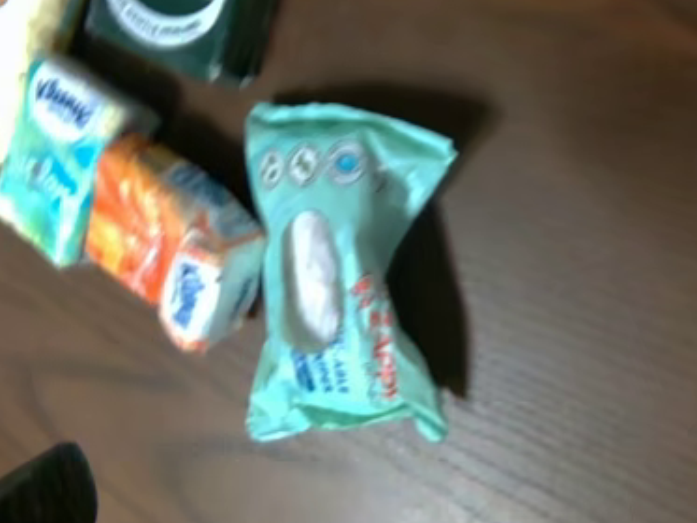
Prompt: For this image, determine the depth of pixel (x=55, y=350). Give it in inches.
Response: 12.0

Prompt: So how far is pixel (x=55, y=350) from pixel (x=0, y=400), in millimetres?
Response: 54

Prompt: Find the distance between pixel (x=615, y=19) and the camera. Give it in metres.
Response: 0.178

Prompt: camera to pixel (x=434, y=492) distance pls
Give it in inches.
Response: 8.9

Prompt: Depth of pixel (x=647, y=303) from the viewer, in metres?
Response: 0.186

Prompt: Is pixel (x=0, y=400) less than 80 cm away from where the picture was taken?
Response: Yes

